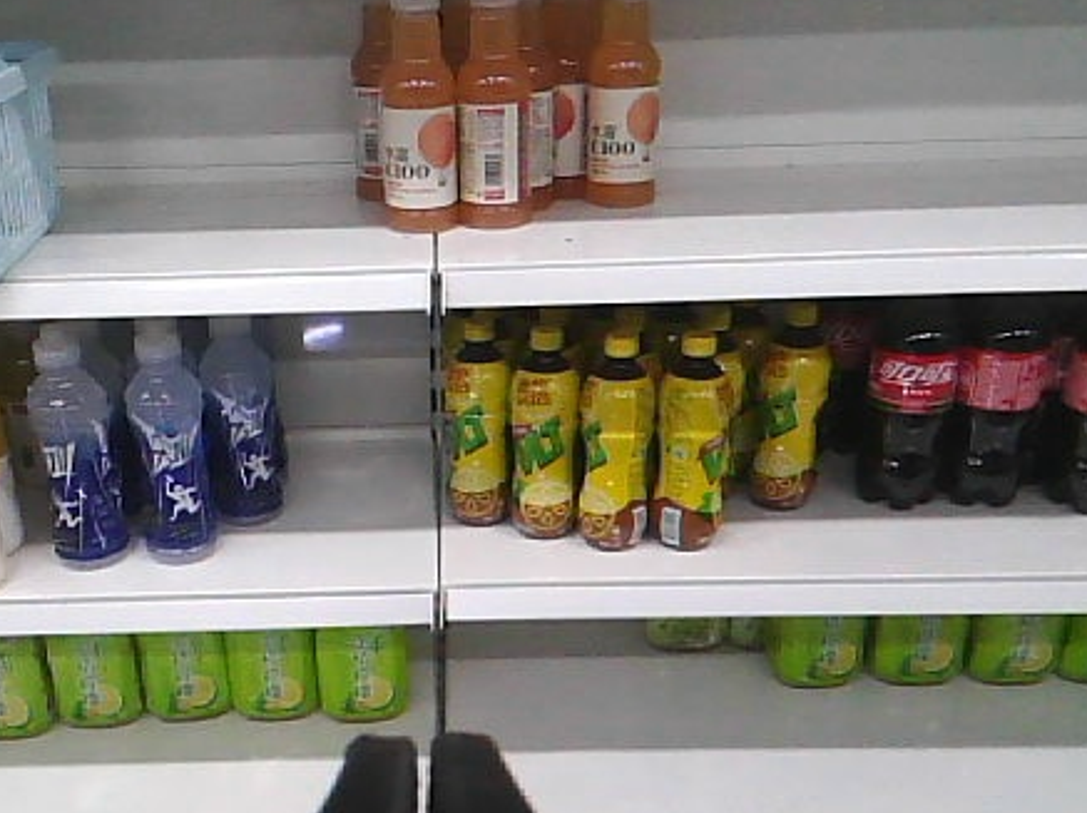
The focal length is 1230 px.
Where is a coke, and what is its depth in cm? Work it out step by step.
Position in the image: (914, 356)
Endpoints: (870, 397), (946, 407)
Span in the image = √((946 − 870)² + (407 − 397)²) = 77 px
Real span ≈ 7.0 cm
Distance from the camera = focal length × real span ÷ span in the image = 1230 × 7.0 ÷ 77 = 111.8 cm
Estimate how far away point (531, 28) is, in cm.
106.8
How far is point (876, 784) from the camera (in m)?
1.25
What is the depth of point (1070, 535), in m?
1.17
